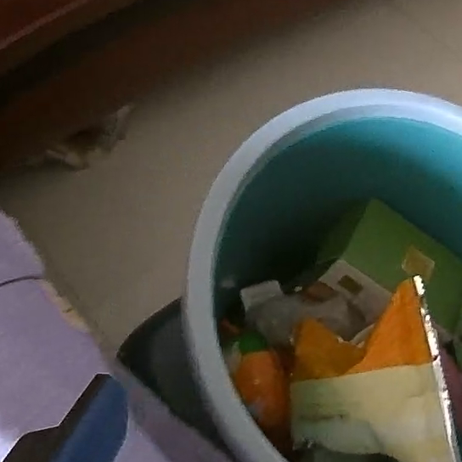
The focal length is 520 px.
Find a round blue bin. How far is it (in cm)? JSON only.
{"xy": [435, 160], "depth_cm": 31.0}
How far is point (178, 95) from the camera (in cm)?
75.5
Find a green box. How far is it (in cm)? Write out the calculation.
Position in the image: (373, 249)
Edges: (366, 317), (426, 235)
Size in pixels = sqrt((426 - 366)^2 + (317 - 235)^2) = 102 px
Actual size: about 6.9 cm
Distance from the camera = focal length * actual size / size in pixels = 520 * 6.9 / 102 = 35.2 cm
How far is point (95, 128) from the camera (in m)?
0.668
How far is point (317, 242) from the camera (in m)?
0.379
